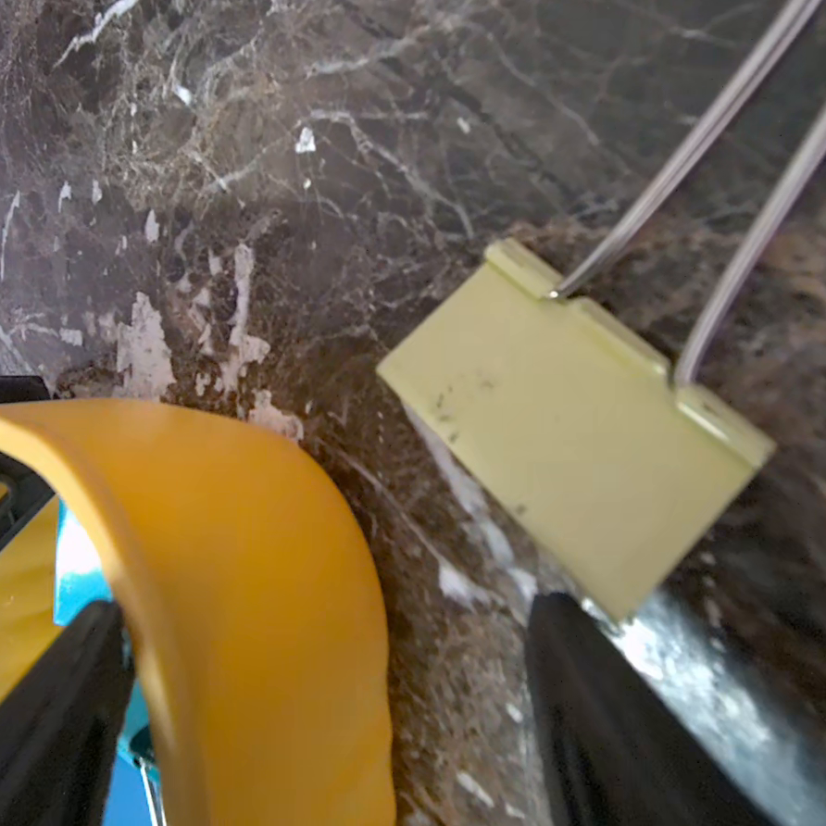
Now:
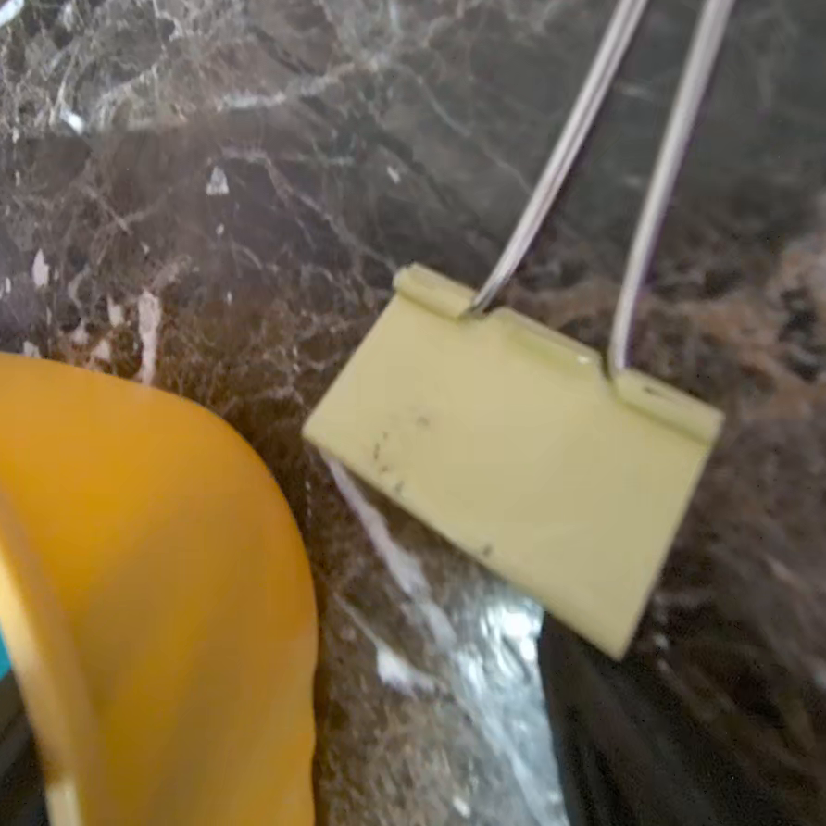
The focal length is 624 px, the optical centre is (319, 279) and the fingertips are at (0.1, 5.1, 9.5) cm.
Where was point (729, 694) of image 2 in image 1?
[772, 609]
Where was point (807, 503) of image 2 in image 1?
out of view
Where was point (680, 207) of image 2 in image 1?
[735, 143]
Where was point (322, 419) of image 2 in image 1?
[394, 366]
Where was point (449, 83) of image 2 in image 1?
[517, 38]
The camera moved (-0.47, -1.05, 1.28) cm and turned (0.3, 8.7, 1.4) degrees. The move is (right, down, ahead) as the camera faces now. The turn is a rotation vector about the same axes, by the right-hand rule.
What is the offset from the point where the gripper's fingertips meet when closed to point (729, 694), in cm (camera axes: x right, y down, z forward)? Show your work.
In image 1: (772, 609)
Lens distortion: small
Corrected for the turn = (772, 609) rotated by (-0.3, -8.7, -1.4) degrees = (649, 574)
Shift in y = 574 - 694 = -120 px
Pixels from centre = 574 - 279 = 295 px
Depth = (focal length * move down - pixels from centre * move ahead) / shift = (624 * (-1.05) - 295 * 1.28) / (-120) = (-655.2 - 377.6) / (-120) = -1032.8 / (-120) = 8.6 cm
Right of the camera: about 5.7 cm
Down from the camera: about 5.3 cm
Offset = (right, down, depth) - fingertips = (5.7, 5.3, 8.6) - (0.1, 5.1, 9.5) = (5.6, 0.2, -0.9) cm
If I closed now, would that point be between the fingertips? no
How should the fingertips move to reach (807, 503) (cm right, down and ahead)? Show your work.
In image 1: out of view, so can't triangulate
Estimated depth: about 8.3 cm
Right of the camera: about 6.5 cm
Down from the camera: about 2.8 cm
Offset = (right, down, depth) - fingertips = (6.5, 2.8, 8.3) - (0.1, 5.1, 9.5) = (6.4, -2.3, -1.2) cm
If I closed now, would that point be between the fingertips? no
